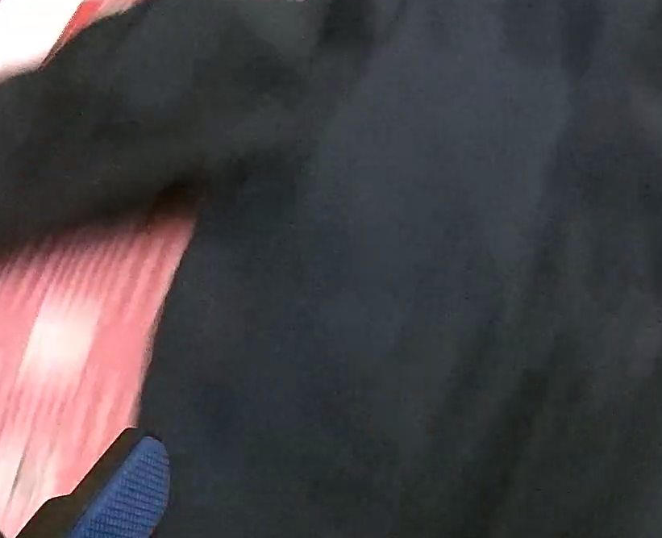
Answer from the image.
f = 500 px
In this image, the depth of the spot at (293, 511) is roughly 15.9 centimetres.
The range from the camera to the red checked blanket at (14, 352) is 24.3 centimetres.
In this image, the depth of the spot at (155, 64) is roughly 26.3 centimetres.
Looking through the camera, the spot at (161, 94) is about 25.9 centimetres away.
Looking at the spot at (134, 397) and the spot at (184, 47), the camera sits closer to the spot at (134, 397).
The spot at (231, 515) appears at a camera distance of 16.2 centimetres.
The depth of the spot at (110, 327) is 24.0 centimetres.
